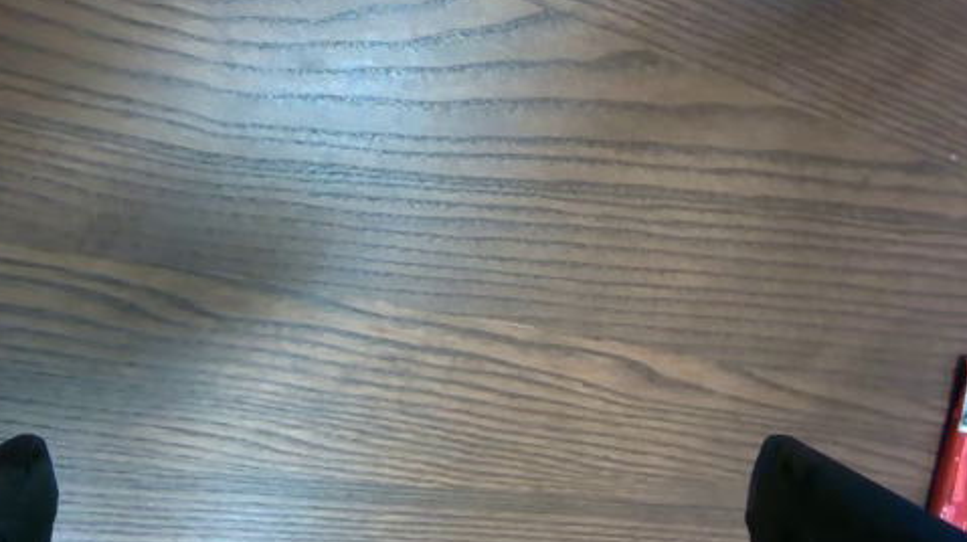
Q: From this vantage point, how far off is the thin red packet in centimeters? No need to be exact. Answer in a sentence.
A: It's about 37 cm away.
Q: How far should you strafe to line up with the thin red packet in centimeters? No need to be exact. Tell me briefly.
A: Estimate: 33 cm right.
